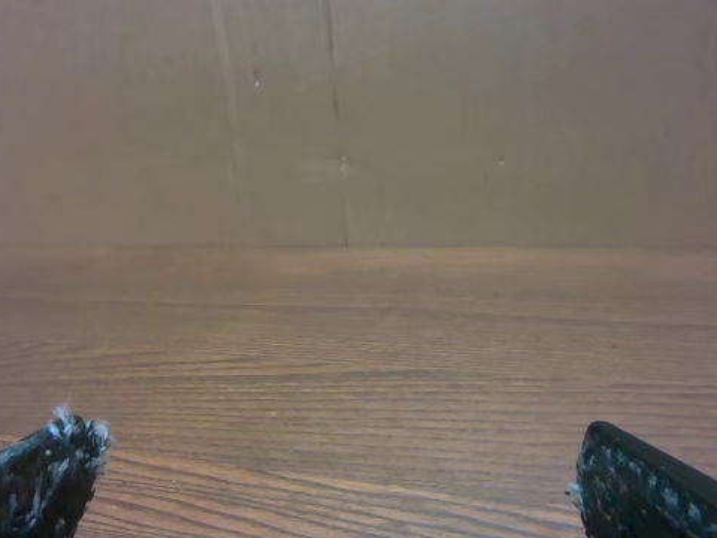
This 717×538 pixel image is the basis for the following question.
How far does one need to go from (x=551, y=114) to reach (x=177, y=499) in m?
0.516

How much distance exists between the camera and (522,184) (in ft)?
1.900

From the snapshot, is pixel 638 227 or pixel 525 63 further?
pixel 638 227

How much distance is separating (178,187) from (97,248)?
18.1 centimetres

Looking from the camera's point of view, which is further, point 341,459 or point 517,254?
point 517,254

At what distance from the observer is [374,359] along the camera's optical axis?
1.394ft

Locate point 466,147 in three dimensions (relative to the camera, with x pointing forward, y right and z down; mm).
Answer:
(574, 127, -143)

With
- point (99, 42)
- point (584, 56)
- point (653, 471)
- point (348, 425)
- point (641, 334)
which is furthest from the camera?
point (99, 42)

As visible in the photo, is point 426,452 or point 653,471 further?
point 426,452

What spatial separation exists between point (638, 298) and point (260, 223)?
463mm

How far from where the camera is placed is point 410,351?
1.417 ft

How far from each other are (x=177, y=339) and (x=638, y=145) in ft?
1.750

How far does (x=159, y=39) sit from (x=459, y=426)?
0.570 metres

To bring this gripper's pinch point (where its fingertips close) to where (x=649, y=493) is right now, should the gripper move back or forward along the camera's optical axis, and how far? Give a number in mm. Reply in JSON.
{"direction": "back", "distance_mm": 19}

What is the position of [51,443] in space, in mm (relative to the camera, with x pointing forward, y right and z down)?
(80, -52, 30)

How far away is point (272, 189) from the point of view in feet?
2.129

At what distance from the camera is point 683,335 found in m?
0.420

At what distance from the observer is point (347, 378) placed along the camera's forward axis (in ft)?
1.326

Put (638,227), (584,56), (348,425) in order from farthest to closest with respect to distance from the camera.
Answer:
(638,227), (584,56), (348,425)

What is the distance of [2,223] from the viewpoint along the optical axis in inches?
30.49

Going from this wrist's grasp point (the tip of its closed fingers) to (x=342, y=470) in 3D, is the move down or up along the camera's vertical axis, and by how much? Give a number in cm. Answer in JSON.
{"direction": "down", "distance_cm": 9.8}

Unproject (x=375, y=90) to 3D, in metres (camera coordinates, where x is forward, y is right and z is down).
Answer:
(0.569, 0.020, -0.210)

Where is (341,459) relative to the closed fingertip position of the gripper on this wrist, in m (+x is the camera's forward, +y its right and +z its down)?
(0.232, -0.009, 0.094)

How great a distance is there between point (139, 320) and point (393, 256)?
1.010 ft

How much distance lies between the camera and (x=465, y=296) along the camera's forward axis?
50.9 cm

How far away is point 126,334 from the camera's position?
19.68 inches

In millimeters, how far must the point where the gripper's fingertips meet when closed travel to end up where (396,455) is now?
251
